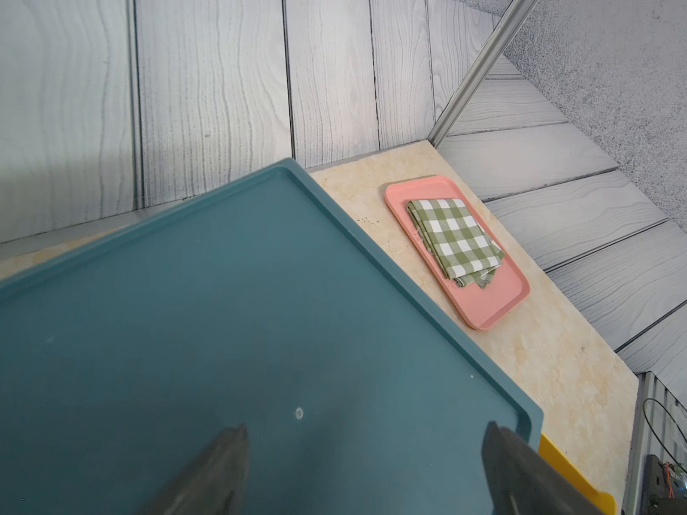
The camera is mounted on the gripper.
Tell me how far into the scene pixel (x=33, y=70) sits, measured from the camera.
Around 23.4 centimetres.
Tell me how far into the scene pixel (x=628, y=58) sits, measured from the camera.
Around 49.4 centimetres.
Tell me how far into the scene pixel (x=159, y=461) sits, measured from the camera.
Around 8.8 centimetres.
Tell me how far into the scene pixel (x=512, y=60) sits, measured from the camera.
Around 61.2 centimetres.
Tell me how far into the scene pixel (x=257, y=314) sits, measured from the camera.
Around 13.0 centimetres.
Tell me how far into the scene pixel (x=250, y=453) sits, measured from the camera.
Around 9.6 centimetres.
